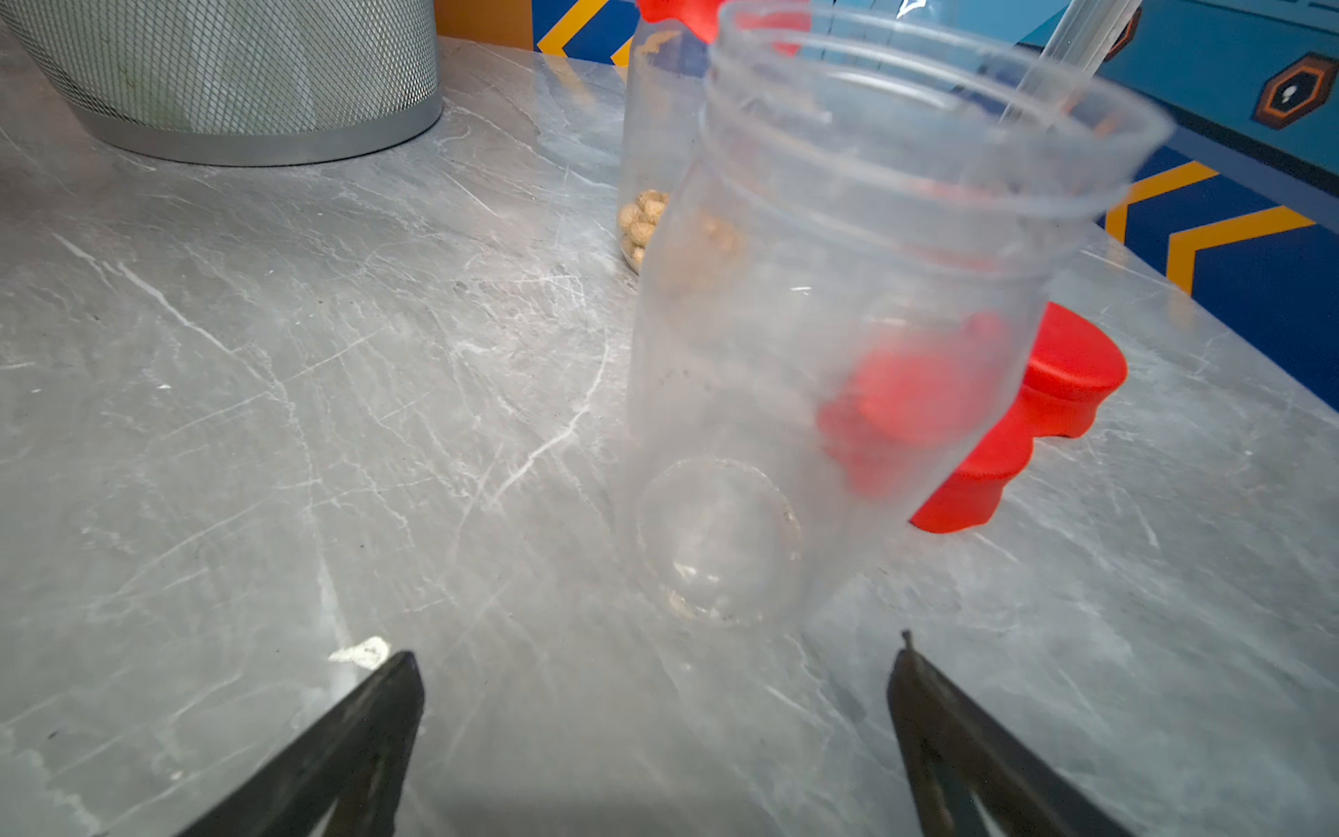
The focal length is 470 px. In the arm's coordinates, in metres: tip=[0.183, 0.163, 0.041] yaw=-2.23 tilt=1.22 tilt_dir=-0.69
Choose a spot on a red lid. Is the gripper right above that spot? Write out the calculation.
Red lid: at (1076, 364)
Spot straight below the gripper: (642, 721)
Gap right in the image ≈ 0.184 m
Gap up in the image ≈ 0.127 m
Image right, in the arm's axes = (cos(yaw), sin(yaw)) = (cos(-2.23), sin(-2.23)) = (-0.612, -0.790)
Image up, in the arm's axes = (-sin(yaw), cos(yaw)) = (0.790, -0.612)
Move = gap right × image right + gap up × image up = 0.184 × (-0.612, -0.790) + 0.127 × (0.790, -0.612) = (-0.012, -0.223) m
New position = tip + move = (0.183, 0.163) + (-0.012, -0.223) = (0.171, -0.060) m
Length of the move = √((-0.012)² + (-0.223)²) = 0.223 m
Lined up (within 0.02 m)? 0.223 ≥ 0.02, so no
